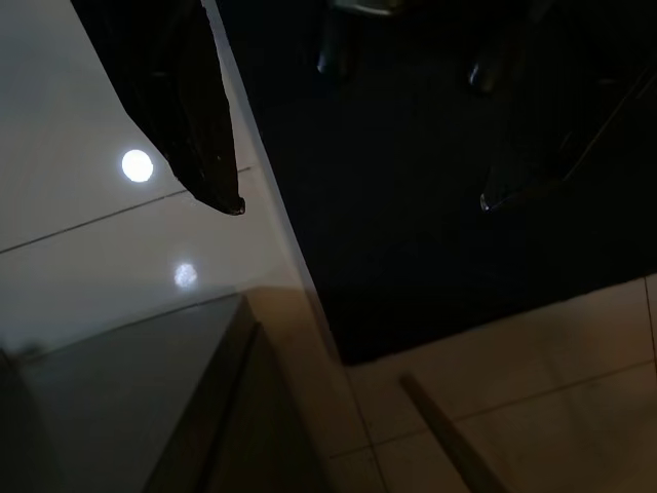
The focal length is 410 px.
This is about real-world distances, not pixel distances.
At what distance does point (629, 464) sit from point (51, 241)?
3.595 ft

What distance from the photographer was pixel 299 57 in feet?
1.780

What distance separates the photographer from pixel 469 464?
0.437m

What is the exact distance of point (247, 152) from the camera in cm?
57.9

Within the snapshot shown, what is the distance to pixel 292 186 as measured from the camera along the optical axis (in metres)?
0.593

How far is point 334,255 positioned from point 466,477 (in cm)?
33.1

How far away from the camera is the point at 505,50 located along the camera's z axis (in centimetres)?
52.7

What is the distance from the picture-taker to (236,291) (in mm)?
622

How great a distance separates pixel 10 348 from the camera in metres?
0.658

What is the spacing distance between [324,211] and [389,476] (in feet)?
1.656

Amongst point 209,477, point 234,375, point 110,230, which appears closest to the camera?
point 209,477

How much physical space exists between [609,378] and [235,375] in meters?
0.689

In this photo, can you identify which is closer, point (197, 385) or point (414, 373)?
point (197, 385)

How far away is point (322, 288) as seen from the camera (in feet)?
2.068

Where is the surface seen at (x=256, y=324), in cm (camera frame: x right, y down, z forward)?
(-11.2, 10.3, 61.6)

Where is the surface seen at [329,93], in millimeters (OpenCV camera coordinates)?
(-2, -222, 559)

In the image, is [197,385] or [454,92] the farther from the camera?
[454,92]

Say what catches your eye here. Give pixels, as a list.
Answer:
- black floor mat [431, 257]
